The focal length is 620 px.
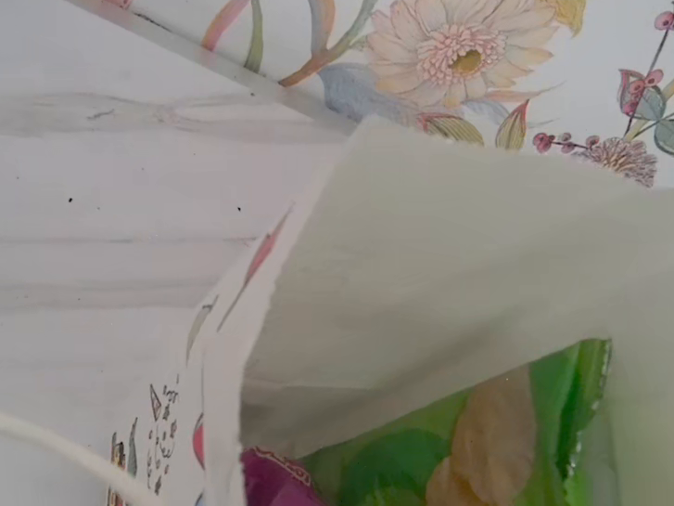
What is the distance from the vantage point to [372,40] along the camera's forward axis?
53.0 centimetres

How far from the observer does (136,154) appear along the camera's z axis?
0.427 m

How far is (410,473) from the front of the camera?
0.204m

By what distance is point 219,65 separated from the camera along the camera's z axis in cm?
52.6

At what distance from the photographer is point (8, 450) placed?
11.71 inches

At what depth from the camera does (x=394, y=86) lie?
559mm

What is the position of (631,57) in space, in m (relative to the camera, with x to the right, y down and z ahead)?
(0.218, -0.134, 0.539)

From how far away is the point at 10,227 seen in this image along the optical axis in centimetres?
35.7

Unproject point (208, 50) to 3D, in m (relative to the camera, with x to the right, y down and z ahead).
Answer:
(-0.111, -0.154, 0.534)

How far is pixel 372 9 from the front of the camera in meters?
0.512

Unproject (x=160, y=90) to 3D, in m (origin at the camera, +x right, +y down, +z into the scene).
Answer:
(-0.133, -0.110, 0.464)

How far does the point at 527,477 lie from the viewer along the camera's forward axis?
172 mm
